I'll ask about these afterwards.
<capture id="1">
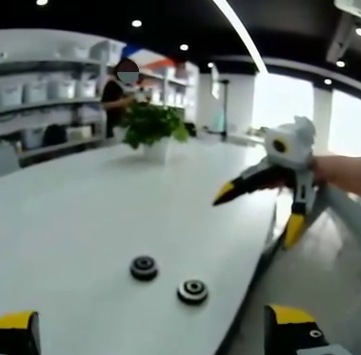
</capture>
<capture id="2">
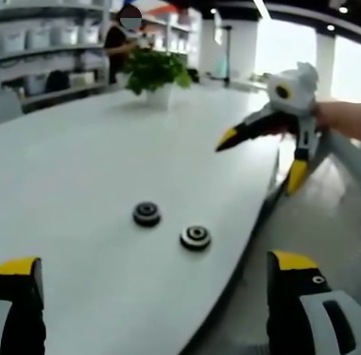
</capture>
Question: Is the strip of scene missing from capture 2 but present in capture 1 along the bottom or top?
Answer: top

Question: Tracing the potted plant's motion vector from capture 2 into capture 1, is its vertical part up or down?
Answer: down

